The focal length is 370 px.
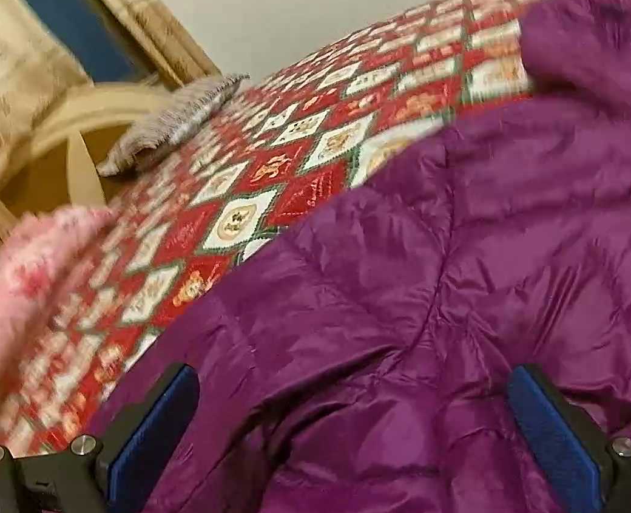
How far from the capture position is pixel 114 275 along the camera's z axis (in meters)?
0.537

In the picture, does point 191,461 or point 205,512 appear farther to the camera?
point 191,461

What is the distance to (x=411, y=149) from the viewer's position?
21.6 cm

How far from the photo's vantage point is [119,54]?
1.440m

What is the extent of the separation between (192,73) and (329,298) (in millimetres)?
1793

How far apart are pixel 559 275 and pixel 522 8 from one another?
56.0cm

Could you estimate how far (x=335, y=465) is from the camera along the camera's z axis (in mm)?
110

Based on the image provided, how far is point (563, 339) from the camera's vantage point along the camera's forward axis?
0.102 meters

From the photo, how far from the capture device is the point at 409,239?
0.590 ft

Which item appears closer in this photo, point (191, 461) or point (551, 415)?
point (551, 415)

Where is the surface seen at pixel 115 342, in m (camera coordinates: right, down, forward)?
(-0.217, 0.091, 0.353)

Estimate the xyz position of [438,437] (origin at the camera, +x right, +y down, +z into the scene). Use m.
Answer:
(0.037, 0.056, 0.100)

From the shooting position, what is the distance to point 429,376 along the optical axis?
116 millimetres

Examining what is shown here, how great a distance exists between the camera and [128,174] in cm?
132.3

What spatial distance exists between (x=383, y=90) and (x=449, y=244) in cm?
33.8

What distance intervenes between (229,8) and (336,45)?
1.242 metres

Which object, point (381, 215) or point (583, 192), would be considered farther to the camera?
point (381, 215)

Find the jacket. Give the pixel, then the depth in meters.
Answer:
(530, 263), 0.130 meters
